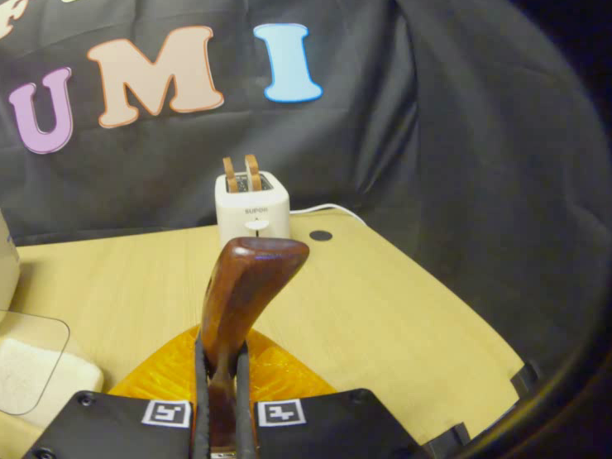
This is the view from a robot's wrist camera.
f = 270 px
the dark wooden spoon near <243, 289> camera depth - 8.4 centimetres
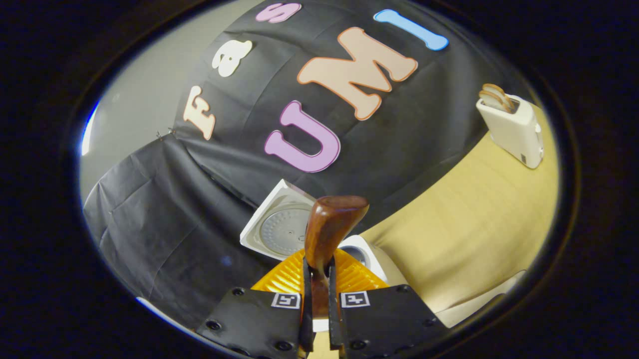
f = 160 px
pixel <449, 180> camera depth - 40.4 centimetres
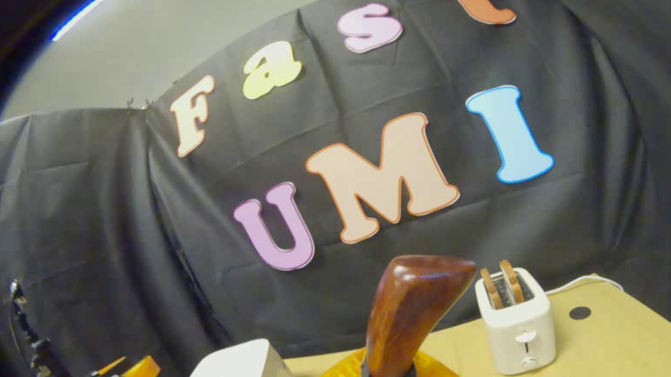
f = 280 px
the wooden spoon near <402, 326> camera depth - 7.5 centimetres
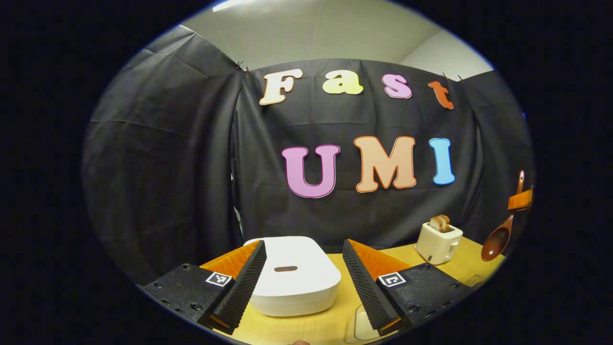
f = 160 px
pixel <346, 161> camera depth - 74.0 centimetres
